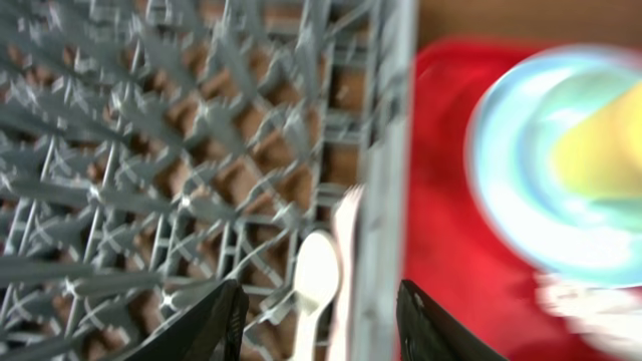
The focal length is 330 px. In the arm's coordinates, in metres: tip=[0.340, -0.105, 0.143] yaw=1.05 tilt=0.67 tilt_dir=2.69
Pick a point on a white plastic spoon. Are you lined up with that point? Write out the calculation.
White plastic spoon: at (317, 275)
Spot straight below the gripper: (329, 271)
Error right in the image ≈ -0.008 m
Error up in the image ≈ -0.004 m
Image right, in the arm's axes = (cos(yaw), sin(yaw)) = (cos(1.05), sin(1.05)) = (0.498, 0.867)
Image up, in the arm's axes = (-sin(yaw), cos(yaw)) = (-0.867, 0.498)
Move = error right × image right + error up × image up = -0.008 × (0.498, 0.867) + (-0.004) × (-0.867, 0.498) = (-0.001, -0.009) m
New position = tip + move = (0.340, -0.105) + (-0.001, -0.009) = (0.339, -0.114) m
Distance to move = √((-0.001)² + (-0.009)²) = 0.009 m
Lined up (within 0.02 m)? 0.009 < 0.02, so yes
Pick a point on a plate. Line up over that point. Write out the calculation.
Plate: at (567, 234)
Spot straight below the gripper: (329, 271)
Error right in the image ≈ 0.182 m
Error up in the image ≈ 0.027 m
Image right, in the arm's axes = (cos(yaw), sin(yaw)) = (cos(1.05), sin(1.05)) = (0.498, 0.867)
Image up, in the arm's axes = (-sin(yaw), cos(yaw)) = (-0.867, 0.498)
Move = error right × image right + error up × image up = 0.182 × (0.498, 0.867) + 0.027 × (-0.867, 0.498) = (0.067, 0.171) m
New position = tip + move = (0.340, -0.105) + (0.067, 0.171) = (0.407, 0.066) m
Distance to move = √(0.067² + 0.171²) = 0.184 m
Already lined up (within 0.02 m)? 0.184 ≥ 0.02, so no
